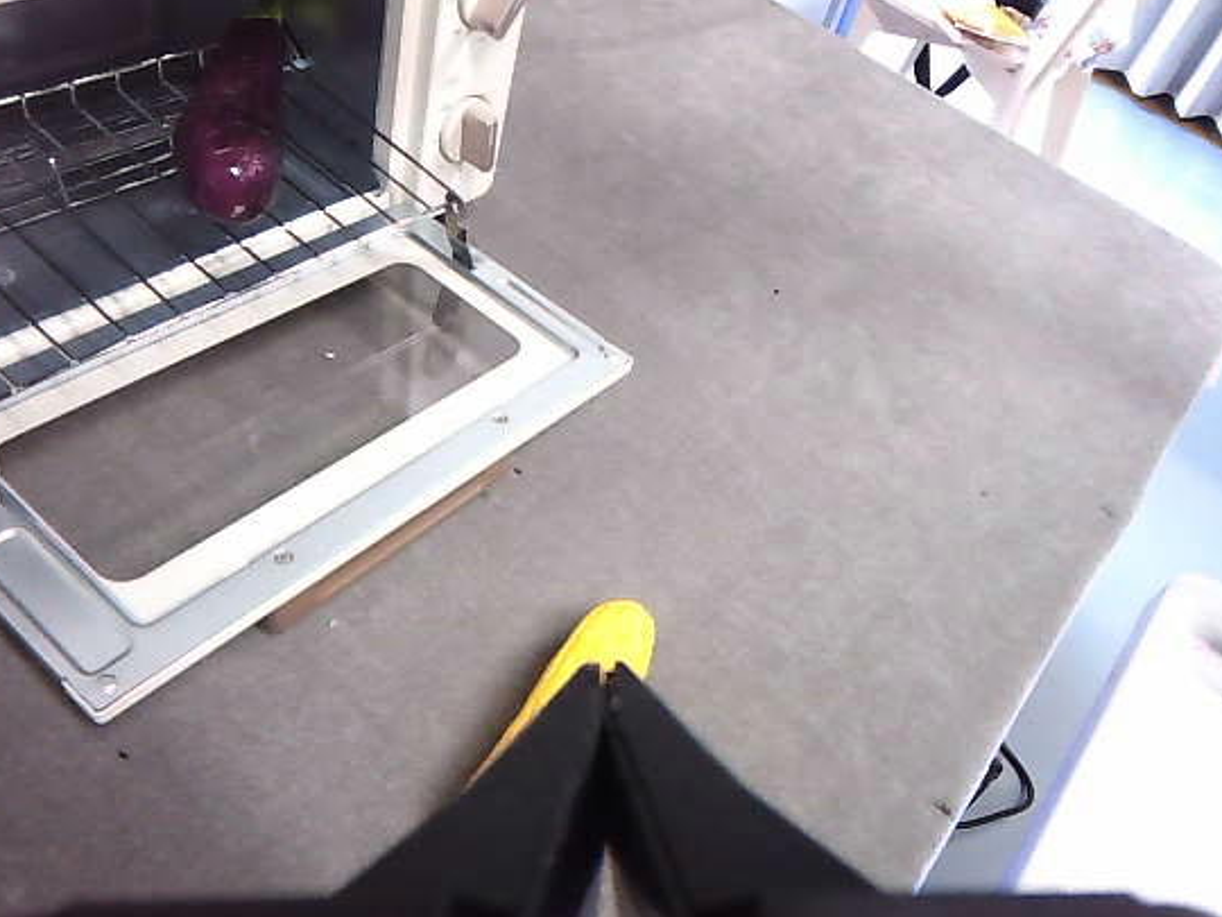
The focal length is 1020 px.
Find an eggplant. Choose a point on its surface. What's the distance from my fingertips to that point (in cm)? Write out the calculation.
Where the fingertips would meet: at (611, 737), depth ≈ 12.3 cm
Eggplant: at (227, 136), depth ≈ 44.7 cm
Ahead = object depth - fingertip depth = 44.7 - 12.3 = 32.4 cm
Right of the fingertips ≈ -16.3 cm
Down from the fingertips ≈ -18.3 cm
Distance = √(ahead² + right² + down²) = √(32.4² + (-16.3)² + (-18.3)²) = 40.6 cm
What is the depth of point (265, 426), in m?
0.499
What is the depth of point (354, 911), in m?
0.057
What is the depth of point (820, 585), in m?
0.508
